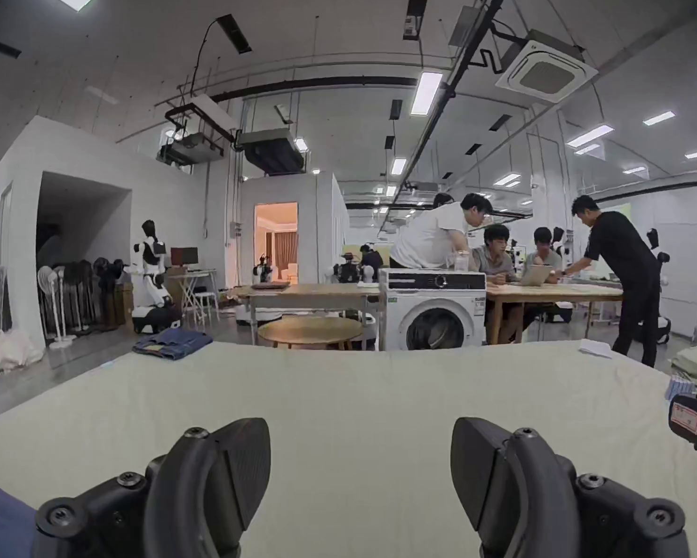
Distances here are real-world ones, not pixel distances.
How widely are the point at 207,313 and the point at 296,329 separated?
3.107m

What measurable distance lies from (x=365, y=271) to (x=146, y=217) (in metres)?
4.214

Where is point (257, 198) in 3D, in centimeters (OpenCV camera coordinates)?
(-221.1, -197.5, 616.2)

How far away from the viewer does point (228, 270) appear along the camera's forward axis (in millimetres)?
5722

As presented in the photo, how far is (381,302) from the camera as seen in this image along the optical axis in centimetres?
151.7

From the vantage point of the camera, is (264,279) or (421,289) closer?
(421,289)

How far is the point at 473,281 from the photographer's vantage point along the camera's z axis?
4.537ft

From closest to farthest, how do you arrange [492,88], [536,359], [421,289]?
[536,359] < [421,289] < [492,88]

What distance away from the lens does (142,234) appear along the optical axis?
3.885 meters

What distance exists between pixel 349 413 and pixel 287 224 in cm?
636.1

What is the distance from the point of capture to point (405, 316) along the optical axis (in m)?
1.412

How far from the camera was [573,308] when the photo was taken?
3.500 metres

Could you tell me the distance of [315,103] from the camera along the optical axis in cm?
590.8

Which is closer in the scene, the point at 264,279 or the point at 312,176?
the point at 264,279

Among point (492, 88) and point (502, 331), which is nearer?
point (502, 331)

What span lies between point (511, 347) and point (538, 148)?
6905 mm

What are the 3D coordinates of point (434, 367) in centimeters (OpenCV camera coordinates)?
(27.0, 27.3, 77.8)

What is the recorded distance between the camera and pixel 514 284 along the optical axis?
1.801 meters

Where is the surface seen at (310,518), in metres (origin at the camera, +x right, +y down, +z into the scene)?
(-0.051, 0.300, 0.245)

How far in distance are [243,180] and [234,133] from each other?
1.233 metres

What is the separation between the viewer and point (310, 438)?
16.82 inches

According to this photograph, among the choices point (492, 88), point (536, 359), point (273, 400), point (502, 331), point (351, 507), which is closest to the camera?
point (351, 507)

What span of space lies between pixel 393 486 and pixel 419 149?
664.8 cm
